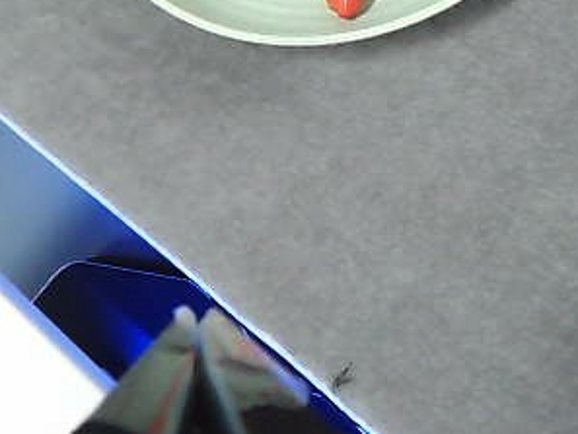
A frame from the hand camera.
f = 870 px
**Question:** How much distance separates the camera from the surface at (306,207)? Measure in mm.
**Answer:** Somewhere near 321 mm.

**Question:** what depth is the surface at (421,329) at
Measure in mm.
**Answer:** About 307 mm.

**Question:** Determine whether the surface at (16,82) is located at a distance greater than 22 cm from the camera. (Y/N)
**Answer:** Y

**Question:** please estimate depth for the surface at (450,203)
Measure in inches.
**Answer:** Roughly 12.3 in from the viewpoint.

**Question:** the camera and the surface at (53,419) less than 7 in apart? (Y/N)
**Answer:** N

